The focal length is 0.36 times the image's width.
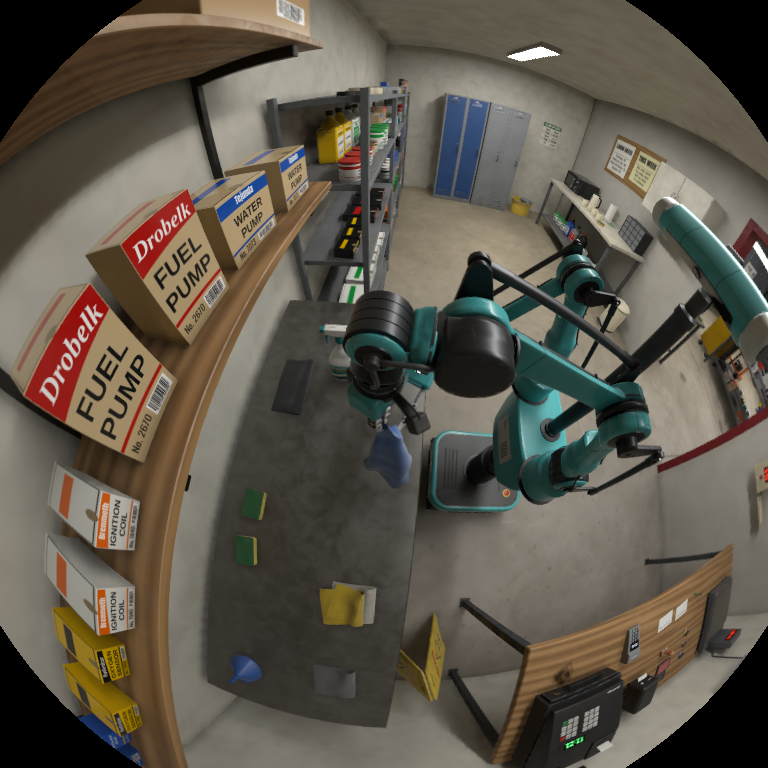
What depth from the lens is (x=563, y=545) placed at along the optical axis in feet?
4.576

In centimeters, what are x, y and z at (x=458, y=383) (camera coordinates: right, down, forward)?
(7.4, -0.1, 26.5)

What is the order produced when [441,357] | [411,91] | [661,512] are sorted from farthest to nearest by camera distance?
[411,91] → [661,512] → [441,357]

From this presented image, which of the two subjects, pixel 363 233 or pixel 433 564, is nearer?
pixel 363 233

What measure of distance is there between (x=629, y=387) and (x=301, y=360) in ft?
3.358

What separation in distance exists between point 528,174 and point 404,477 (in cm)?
514.5

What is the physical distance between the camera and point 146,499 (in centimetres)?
23.4

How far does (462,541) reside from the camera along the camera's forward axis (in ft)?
4.780

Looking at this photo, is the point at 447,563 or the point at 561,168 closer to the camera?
the point at 447,563

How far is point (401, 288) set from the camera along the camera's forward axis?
248.0cm

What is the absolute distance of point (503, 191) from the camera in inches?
129.62

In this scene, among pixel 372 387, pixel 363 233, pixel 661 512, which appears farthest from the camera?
pixel 661 512

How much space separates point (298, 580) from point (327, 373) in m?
0.734

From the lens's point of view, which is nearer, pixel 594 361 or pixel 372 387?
pixel 372 387

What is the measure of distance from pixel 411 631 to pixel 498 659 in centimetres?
67.6

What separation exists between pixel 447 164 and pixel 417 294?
102.81 inches

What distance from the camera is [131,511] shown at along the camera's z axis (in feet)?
0.689

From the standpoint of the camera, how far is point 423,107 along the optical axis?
2560 millimetres

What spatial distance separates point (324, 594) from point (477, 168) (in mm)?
4887

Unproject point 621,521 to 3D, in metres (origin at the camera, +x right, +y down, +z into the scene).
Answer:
(1.936, 1.121, 1.424)

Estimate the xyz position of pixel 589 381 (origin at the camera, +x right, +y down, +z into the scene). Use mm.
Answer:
(276, -3, 295)

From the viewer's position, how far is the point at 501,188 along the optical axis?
10.680 feet

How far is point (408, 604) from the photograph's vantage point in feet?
4.132
